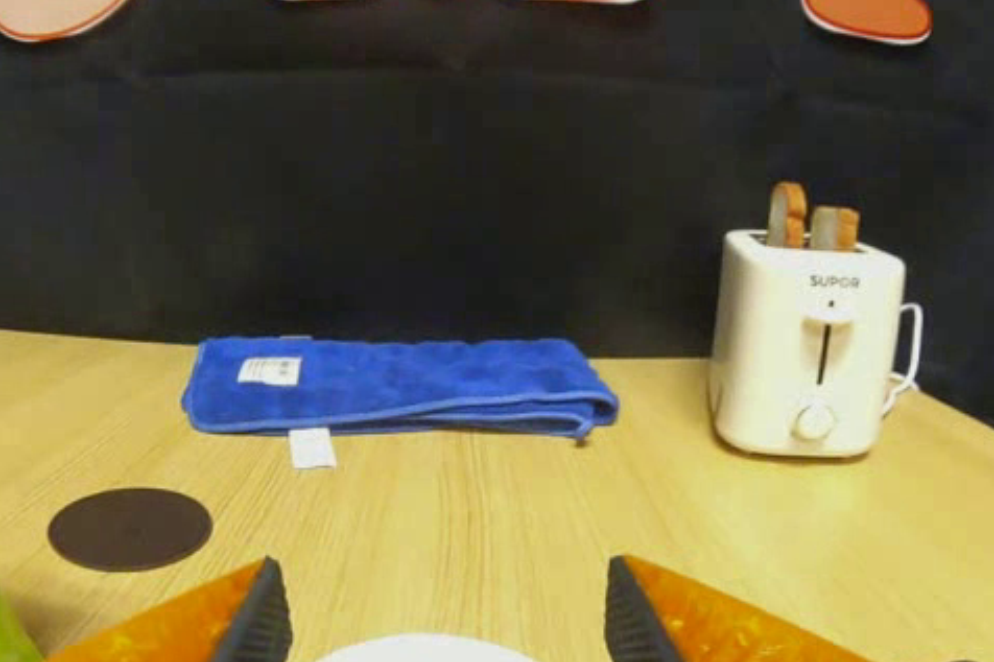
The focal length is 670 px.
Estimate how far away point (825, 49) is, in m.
0.61
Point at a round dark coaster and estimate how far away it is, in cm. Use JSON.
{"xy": [130, 527], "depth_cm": 33.6}
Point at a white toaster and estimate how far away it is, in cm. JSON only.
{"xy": [807, 339], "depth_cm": 42.6}
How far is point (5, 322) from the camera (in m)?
0.73
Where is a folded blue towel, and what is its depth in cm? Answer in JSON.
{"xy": [395, 381], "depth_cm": 55.9}
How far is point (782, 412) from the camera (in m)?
0.44
